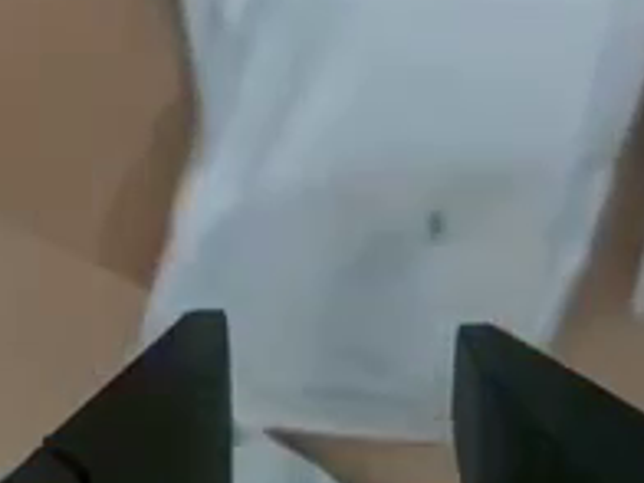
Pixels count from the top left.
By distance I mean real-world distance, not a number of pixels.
The spot at pixel [202, 238] and the spot at pixel [149, 310] sit about 12 millimetres from each other.
The spot at pixel [202, 238] has a depth from the camera of 133 millimetres.
The distance between the lens and the spot at pixel [593, 54] is 133 millimetres.
The z-distance from the camera to the spot at pixel [392, 261] is 141 millimetres.
The real-world distance between the spot at pixel [593, 54] and the spot at pixel [474, 162] is approximately 20 millimetres.
Looking through the camera, the spot at pixel [589, 83] is about 134 millimetres away.
